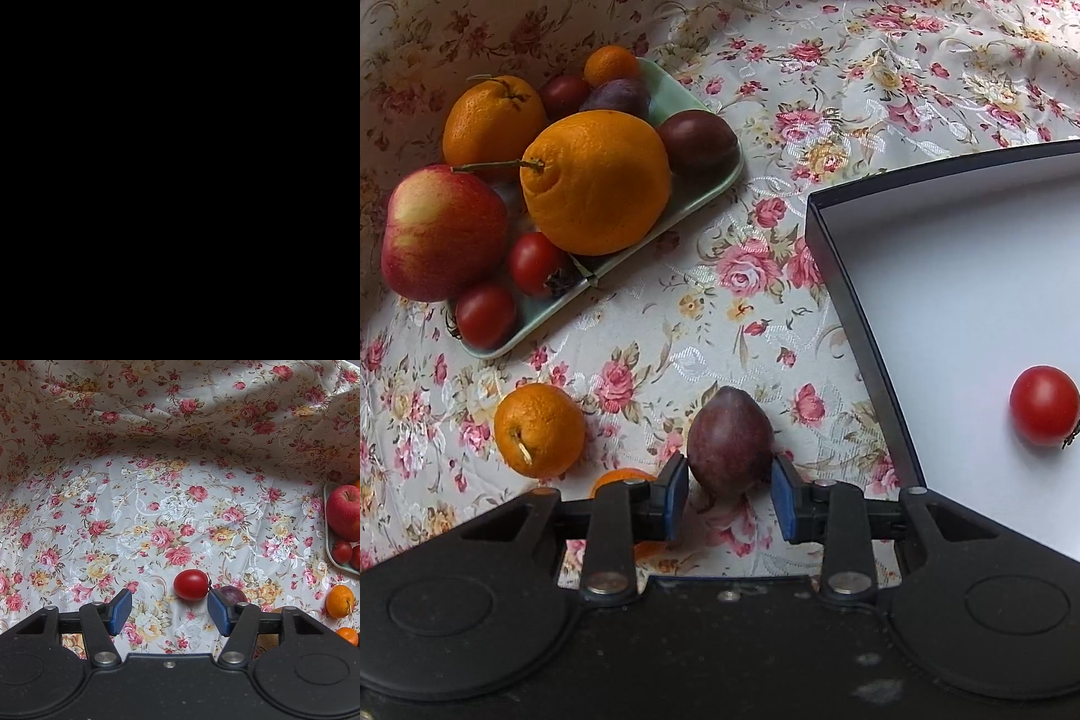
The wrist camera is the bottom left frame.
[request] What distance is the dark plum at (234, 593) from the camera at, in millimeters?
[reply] Somewhere near 210 mm.
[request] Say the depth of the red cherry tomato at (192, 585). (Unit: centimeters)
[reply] The depth is 21.6 cm.
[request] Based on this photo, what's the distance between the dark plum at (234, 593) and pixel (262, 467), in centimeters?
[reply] About 20.5 cm apart.
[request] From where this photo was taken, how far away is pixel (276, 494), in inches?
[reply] That's 11.3 in.
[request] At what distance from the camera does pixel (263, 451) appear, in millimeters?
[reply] Maybe 293 mm.
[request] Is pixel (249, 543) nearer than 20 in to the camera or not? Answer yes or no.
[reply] Yes.
